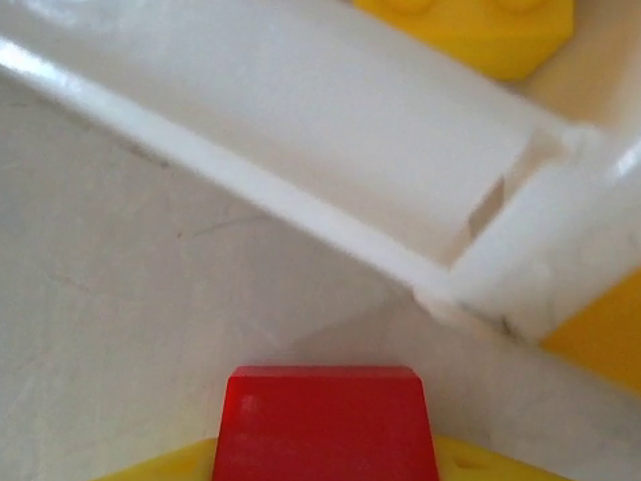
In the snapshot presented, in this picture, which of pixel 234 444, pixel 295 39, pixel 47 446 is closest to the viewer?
pixel 295 39

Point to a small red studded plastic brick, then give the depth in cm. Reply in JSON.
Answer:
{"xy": [322, 466], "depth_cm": 7.1}

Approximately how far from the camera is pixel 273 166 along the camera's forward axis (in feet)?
0.202

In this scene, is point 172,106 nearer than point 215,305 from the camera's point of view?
Yes

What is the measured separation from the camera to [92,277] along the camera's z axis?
0.096 metres

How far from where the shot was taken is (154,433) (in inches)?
3.73

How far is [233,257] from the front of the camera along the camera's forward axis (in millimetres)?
96

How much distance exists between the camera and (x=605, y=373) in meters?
0.063

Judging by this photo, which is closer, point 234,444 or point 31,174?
point 234,444

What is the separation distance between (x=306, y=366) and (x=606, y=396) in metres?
0.056

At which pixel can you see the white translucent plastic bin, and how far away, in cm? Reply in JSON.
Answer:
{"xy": [295, 92], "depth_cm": 5.6}

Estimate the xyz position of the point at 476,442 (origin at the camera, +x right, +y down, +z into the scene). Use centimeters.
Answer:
(2.9, 3.7, 9.5)

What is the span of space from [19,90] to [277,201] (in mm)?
65

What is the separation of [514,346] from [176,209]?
0.220 feet

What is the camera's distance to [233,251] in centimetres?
9.6

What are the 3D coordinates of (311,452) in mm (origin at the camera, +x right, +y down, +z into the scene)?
(-1, 30, 73)

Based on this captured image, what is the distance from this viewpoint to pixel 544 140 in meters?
0.051

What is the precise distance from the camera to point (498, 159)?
5.3 cm

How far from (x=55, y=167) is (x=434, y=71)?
0.076m
